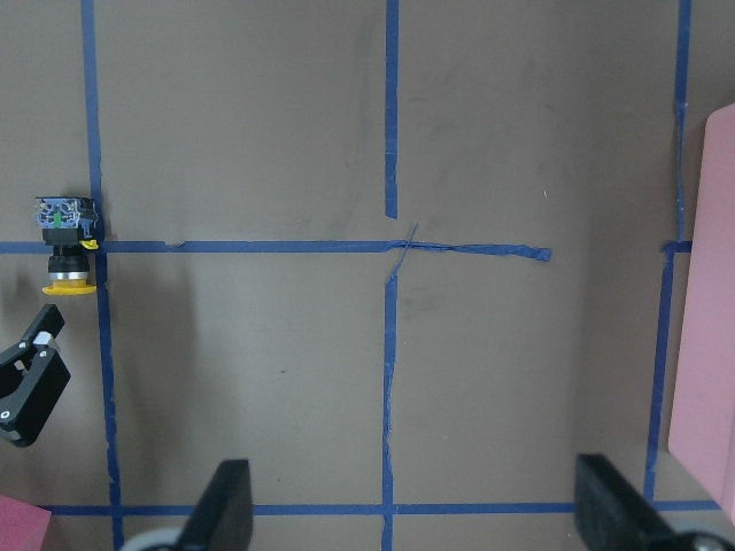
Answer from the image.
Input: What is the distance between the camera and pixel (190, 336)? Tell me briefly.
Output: That's 0.453 meters.
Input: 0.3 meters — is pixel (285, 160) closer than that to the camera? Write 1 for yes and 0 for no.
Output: 0
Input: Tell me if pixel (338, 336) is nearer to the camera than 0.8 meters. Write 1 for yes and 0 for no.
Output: 1
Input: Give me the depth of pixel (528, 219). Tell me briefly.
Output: Approximately 0.442 meters.
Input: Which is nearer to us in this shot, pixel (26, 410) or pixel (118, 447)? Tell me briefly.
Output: Pixel (26, 410) is nearer.
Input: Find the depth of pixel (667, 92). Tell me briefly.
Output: It's about 0.428 meters away.
